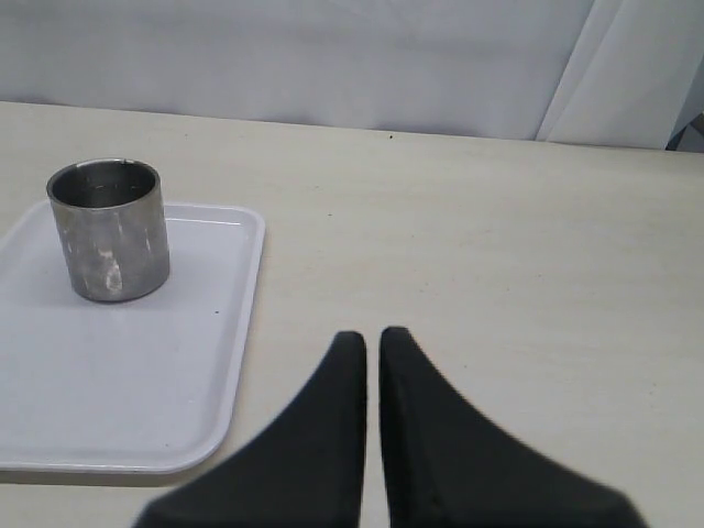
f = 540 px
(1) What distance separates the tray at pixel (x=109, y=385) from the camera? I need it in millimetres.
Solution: 340 mm or so.
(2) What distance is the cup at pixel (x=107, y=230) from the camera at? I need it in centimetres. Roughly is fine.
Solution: Estimated at 37 cm.
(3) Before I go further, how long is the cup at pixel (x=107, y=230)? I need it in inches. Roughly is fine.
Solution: I make the cup at pixel (x=107, y=230) about 4 in.
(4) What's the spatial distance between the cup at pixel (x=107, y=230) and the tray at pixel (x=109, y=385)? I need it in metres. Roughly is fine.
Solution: approx 0.10 m
